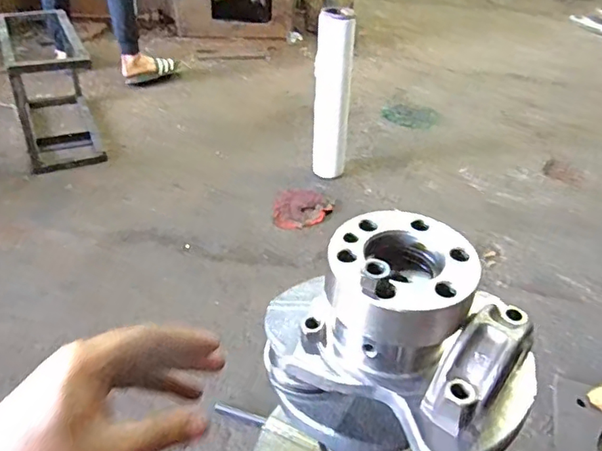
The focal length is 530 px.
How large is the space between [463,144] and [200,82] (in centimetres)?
112.0

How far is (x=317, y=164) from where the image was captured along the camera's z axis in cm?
168.0

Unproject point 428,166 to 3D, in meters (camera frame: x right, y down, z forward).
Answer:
(0.446, -0.207, 1.834)

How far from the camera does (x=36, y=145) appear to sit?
1.721 meters

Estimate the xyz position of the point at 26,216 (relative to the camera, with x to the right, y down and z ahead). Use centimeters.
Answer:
(-75.4, -2.4, 145.5)

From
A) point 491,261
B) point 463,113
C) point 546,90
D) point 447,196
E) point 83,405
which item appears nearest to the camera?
point 83,405

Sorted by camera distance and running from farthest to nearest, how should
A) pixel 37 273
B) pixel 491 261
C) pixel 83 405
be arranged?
pixel 491 261 > pixel 37 273 > pixel 83 405

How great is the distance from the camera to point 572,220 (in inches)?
60.66

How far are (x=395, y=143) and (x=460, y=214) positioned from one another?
478mm

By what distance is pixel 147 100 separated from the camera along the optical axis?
212.0 cm

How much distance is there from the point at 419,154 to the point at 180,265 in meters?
0.988

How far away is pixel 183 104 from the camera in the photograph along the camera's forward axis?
2114 mm

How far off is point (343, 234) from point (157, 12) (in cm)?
275.1

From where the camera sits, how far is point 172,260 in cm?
137.2

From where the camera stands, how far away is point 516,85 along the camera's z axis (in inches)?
97.84

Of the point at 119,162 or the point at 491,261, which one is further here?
the point at 119,162

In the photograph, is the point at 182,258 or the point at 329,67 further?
the point at 329,67

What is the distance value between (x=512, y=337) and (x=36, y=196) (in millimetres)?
1569

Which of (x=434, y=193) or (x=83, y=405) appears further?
(x=434, y=193)

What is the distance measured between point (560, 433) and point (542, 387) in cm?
10.4

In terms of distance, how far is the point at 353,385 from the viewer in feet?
0.920

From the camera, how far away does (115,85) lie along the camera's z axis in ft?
7.233

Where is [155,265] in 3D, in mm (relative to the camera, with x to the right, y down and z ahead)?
(-368, 101, 1338)
